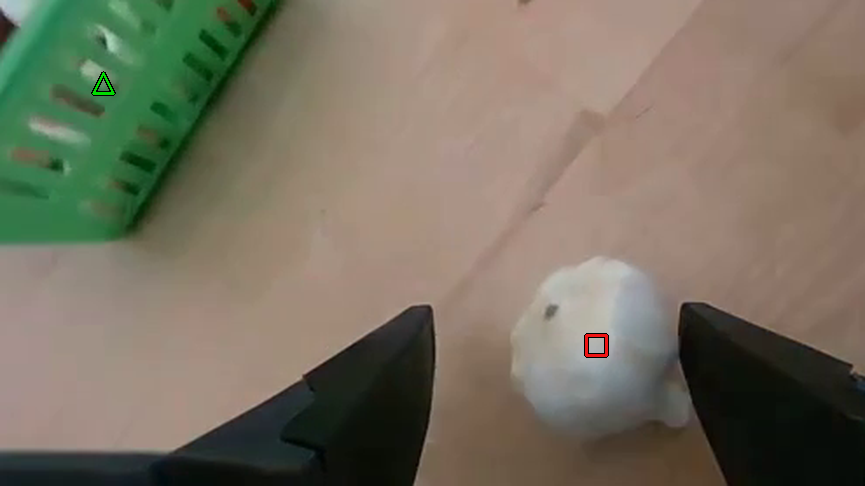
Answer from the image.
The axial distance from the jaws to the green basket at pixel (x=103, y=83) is 3 cm.
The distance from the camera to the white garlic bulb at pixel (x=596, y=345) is 10 cm.
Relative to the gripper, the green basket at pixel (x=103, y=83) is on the left.
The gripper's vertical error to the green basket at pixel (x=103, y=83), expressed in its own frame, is 5 cm up.
